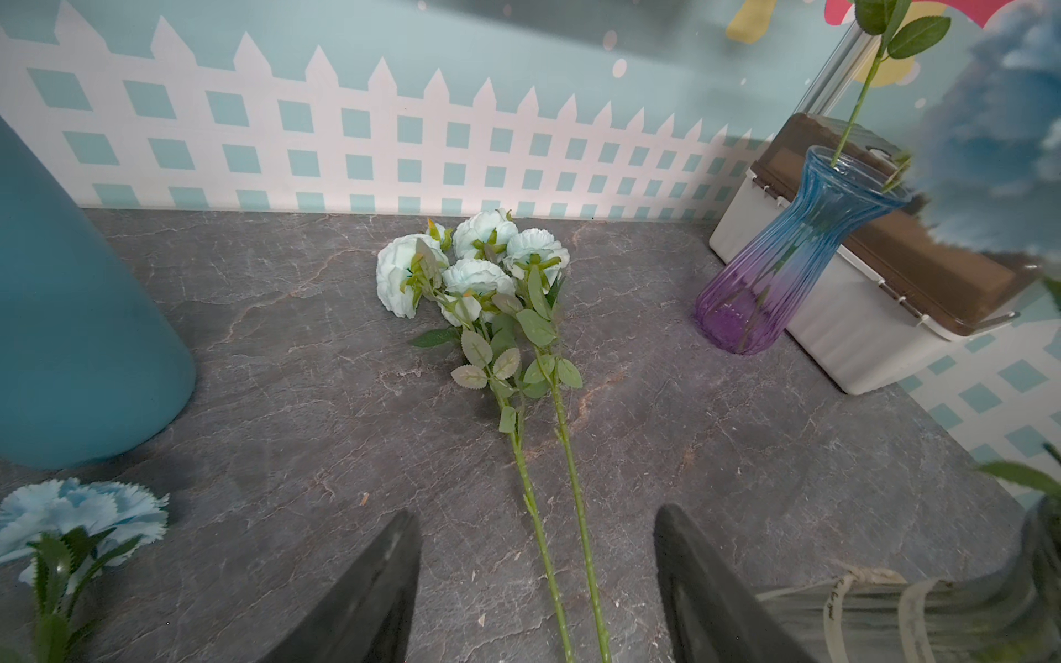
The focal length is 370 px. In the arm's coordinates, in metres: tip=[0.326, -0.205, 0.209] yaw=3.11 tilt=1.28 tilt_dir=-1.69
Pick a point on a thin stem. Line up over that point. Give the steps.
Thin stem: at (557, 401)
Where the gripper would land: (457, 645)
Error right in the image ≈ 0.060 m
Error up in the image ≈ 0.150 m
Image right, in the arm's axes = (cos(yaw), sin(yaw)) = (cos(3.11), sin(3.11)) = (-1.000, 0.032)
Image up, in the arm's axes = (-sin(yaw), cos(yaw)) = (-0.032, -1.000)
Move = error right × image right + error up × image up = 0.060 × (-1.000, 0.032) + 0.150 × (-0.032, -1.000) = (-0.065, -0.148) m
Target = tip + move = (0.326, -0.205) + (-0.065, -0.148) = (0.261, -0.353) m
Length of the move = √((-0.065)² + (-0.148)²) = 0.162 m
Lined up already (within 0.02 m)? 0.162 ≥ 0.02, so no
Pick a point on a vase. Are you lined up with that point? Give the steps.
Vase: at (749, 300)
Where the gripper would land: (457, 645)
Error right in the image ≈ 0.297 m
Error up in the image ≈ 0.300 m
Image right, in the arm's axes = (cos(yaw), sin(yaw)) = (cos(3.11), sin(3.11)) = (-1.000, 0.032)
Image up, in the arm's axes = (-sin(yaw), cos(yaw)) = (-0.032, -1.000)
Move = error right × image right + error up × image up = 0.297 × (-1.000, 0.032) + 0.300 × (-0.032, -1.000) = (-0.307, -0.290) m
Target = tip + move = (0.326, -0.205) + (-0.307, -0.290) = (0.019, -0.495) m
Length of the move = √((-0.307)² + (-0.290)²) = 0.422 m
Lined up (within 0.02 m)? 0.422 ≥ 0.02, so no
